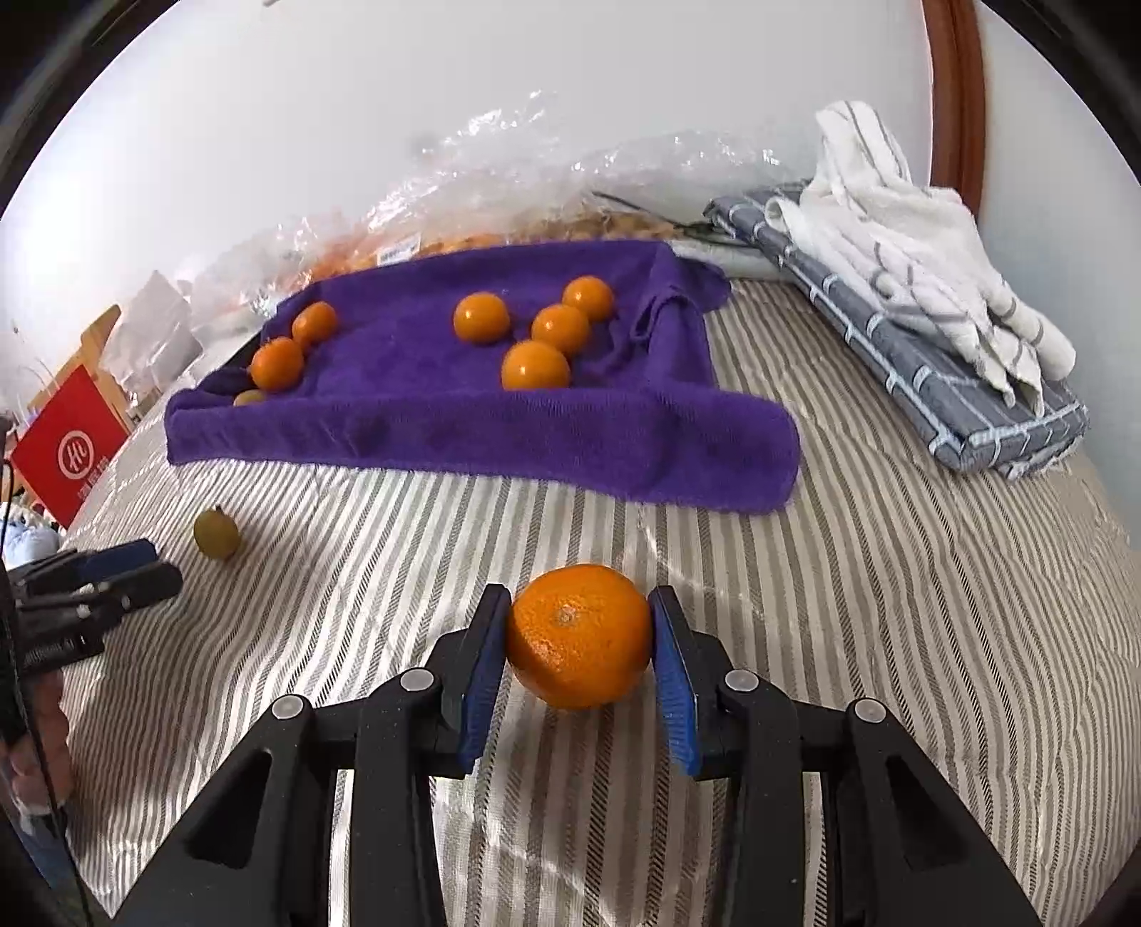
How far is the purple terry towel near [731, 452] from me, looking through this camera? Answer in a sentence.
From the viewpoint of this photo, the purple terry towel near [731, 452] is 152 mm away.
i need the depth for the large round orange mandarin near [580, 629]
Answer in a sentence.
The large round orange mandarin near [580, 629] lies at roughly 99 mm from the camera.
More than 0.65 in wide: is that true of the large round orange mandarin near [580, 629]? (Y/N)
Y
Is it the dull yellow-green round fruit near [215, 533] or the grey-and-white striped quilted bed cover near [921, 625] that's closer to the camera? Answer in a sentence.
The dull yellow-green round fruit near [215, 533] and the grey-and-white striped quilted bed cover near [921, 625] differ in depth, and the closer of them is the grey-and-white striped quilted bed cover.
